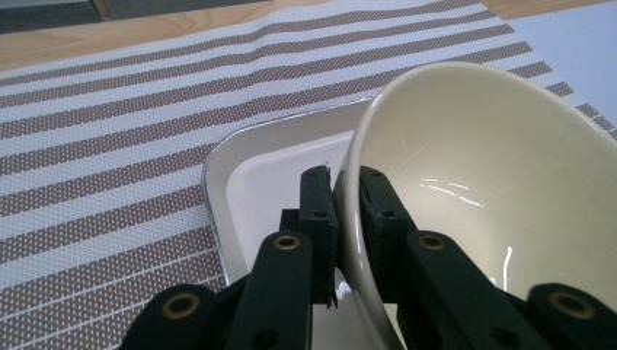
What's the camera's distance to the spot at (x=45, y=177)?
[1] 155 mm
[2] 331 mm
1
What's the camera's distance to the spot at (x=425, y=96)?
[1] 335 mm
[2] 72 mm
[3] 201 mm
[4] 121 mm
4
What's the camera's distance to the spot at (x=136, y=222)?
[1] 58 mm
[2] 238 mm
[3] 93 mm
[4] 149 mm
4
What's the camera's distance to the spot at (x=95, y=190)?
[1] 307 mm
[2] 154 mm
2
What's the camera's distance to the spot at (x=312, y=47)?
[1] 384 mm
[2] 223 mm
2
What's the camera's distance to the spot at (x=364, y=277)?
[1] 304 mm
[2] 147 mm
[3] 71 mm
[4] 34 mm
3
What is the depth value of the spot at (x=368, y=92)?
[1] 206 mm
[2] 310 mm
1
